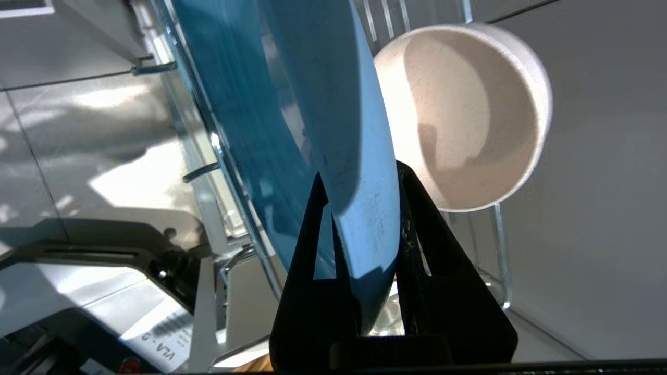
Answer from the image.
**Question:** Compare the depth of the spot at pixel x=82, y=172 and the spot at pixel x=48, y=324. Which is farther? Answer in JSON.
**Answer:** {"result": "spot at pixel x=82, y=172"}

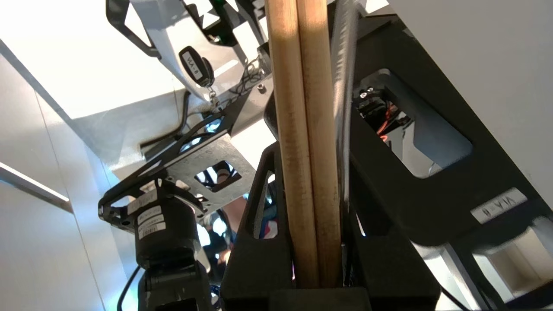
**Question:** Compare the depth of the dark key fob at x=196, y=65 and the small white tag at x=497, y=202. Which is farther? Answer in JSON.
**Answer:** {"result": "dark key fob"}

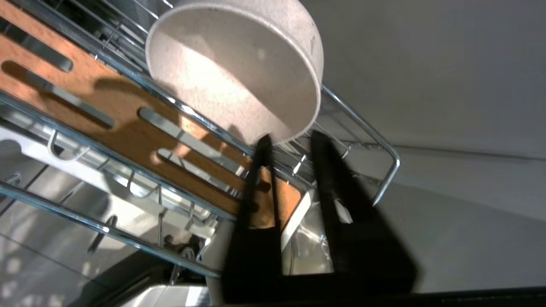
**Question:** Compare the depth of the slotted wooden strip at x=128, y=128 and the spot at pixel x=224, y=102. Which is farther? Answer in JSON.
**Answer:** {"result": "spot at pixel x=224, y=102"}

